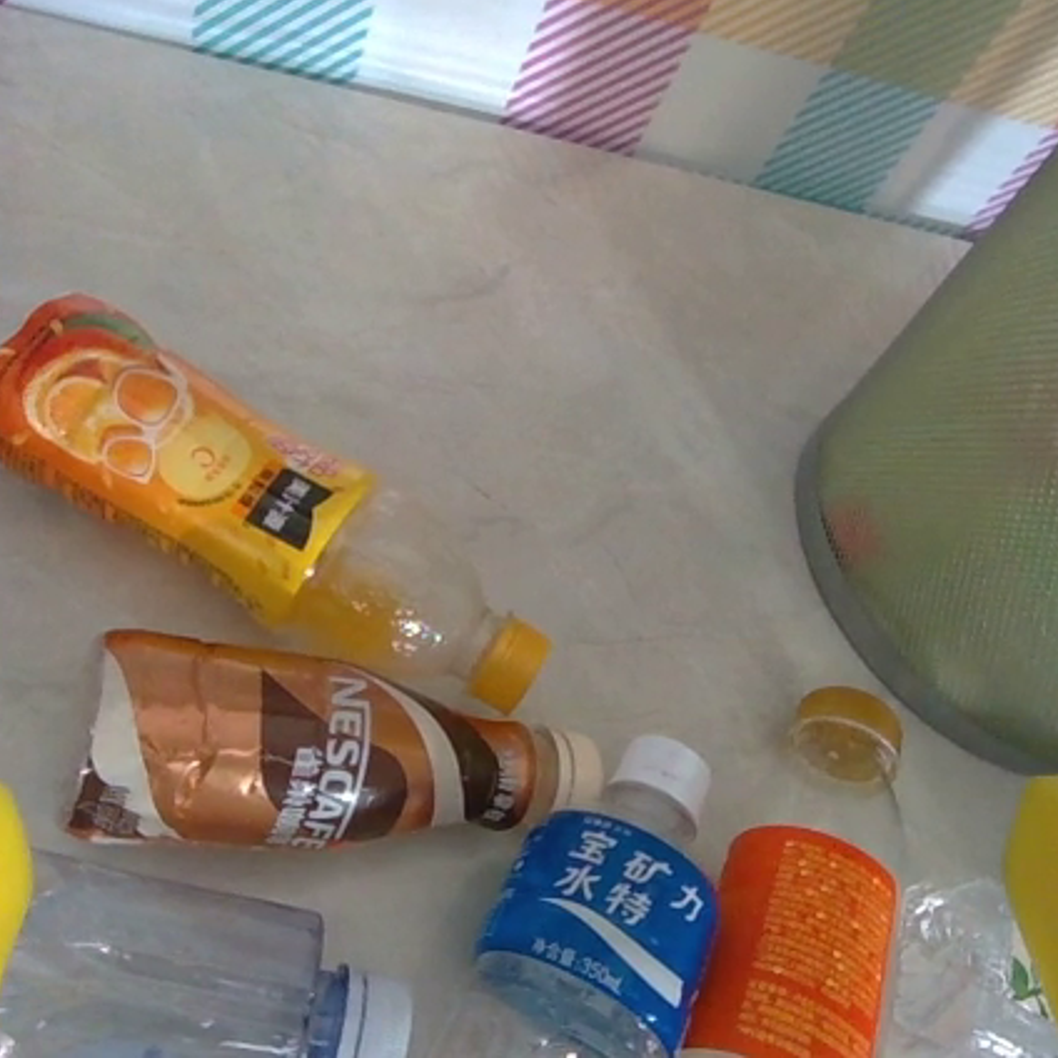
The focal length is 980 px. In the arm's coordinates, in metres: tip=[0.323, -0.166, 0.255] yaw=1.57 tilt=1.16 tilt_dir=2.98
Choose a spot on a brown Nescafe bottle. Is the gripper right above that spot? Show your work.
Brown Nescafe bottle: at (310, 772)
Going straight down, the gripper lands: below the picture
Error right in the picture ≈ 0.009 m
Error up in the picture ≈ 0.070 m
Picture right, in the arm's axes = (cos(yaw), sin(yaw)) = (cos(1.57), sin(1.57)) = (0.001, 1.000)
Picture up, in the arm's axes = (-sin(yaw), cos(yaw)) = (-1.000, 0.001)
Move = error right × picture right + error up × picture up = 0.009 × (0.001, 1.000) + 0.070 × (-1.000, 0.001) = (-0.070, 0.009) m
Goal = tip + move = (0.323, -0.166) + (-0.070, 0.009) = (0.253, -0.157) m
Length of the move = √((-0.070)² + 0.009²) = 0.071 m
Lined up (within 0.02 m)? 0.071 ≥ 0.02, so no
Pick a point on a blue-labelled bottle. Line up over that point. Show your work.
Blue-labelled bottle: at (595, 919)
Going straight down, the gripper lands: below the picture
Error right in the picture ≈ 0.089 m
Error up in the picture ≈ 0.037 m
Picture right, in the arm's axes = (cos(yaw), sin(yaw)) = (cos(1.57), sin(1.57)) = (0.001, 1.000)
Picture up, in the arm's axes = (-sin(yaw), cos(yaw)) = (-1.000, 0.001)
Move = error right × picture right + error up × picture up = 0.089 × (0.001, 1.000) + 0.037 × (-1.000, 0.001) = (-0.037, 0.089) m
Goal = tip + move = (0.323, -0.166) + (-0.037, 0.089) = (0.286, -0.077) m
Length of the move = √((-0.037)² + 0.089²) = 0.096 m
Lined up before moving (within 0.02 m)? 0.096 ≥ 0.02, so no
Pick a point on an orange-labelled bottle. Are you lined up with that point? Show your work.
Orange-labelled bottle: at (784, 934)
Going straight down, the gripper lands: below the picture
Error right in the picture ≈ 0.153 m
Error up in the picture ≈ 0.040 m
Picture right, in the arm's axes = (cos(yaw), sin(yaw)) = (cos(1.57), sin(1.57)) = (0.001, 1.000)
Picture up, in the arm's axes = (-sin(yaw), cos(yaw)) = (-1.000, 0.001)
Move = error right × picture right + error up × picture up = 0.153 × (0.001, 1.000) + 0.040 × (-1.000, 0.001) = (-0.040, 0.153) m
Goal = tip + move = (0.323, -0.166) + (-0.040, 0.153) = (0.283, -0.013) m
Length of the move = √((-0.040)² + 0.153²) = 0.158 m
Lined up (within 0.02 m)? 0.158 ≥ 0.02, so no
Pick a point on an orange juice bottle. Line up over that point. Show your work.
Orange juice bottle: at (163, 447)
Going straight down, the gripper lands: below the picture
Error right in the picture ≈ -0.051 m
Error up in the picture ≈ 0.166 m
Picture right, in the arm's axes = (cos(yaw), sin(yaw)) = (cos(1.57), sin(1.57)) = (0.001, 1.000)
Picture up, in the arm's axes = (-sin(yaw), cos(yaw)) = (-1.000, 0.001)
Move = error right × picture right + error up × picture up = -0.051 × (0.001, 1.000) + 0.166 × (-1.000, 0.001) = (-0.166, -0.051) m
Goal = tip + move = (0.323, -0.166) + (-0.166, -0.051) = (0.157, -0.217) m
Length of the move = √((-0.166)² + (-0.051)²) = 0.174 m
Lined up before moving (within 0.02 m)? 0.174 ≥ 0.02, so no
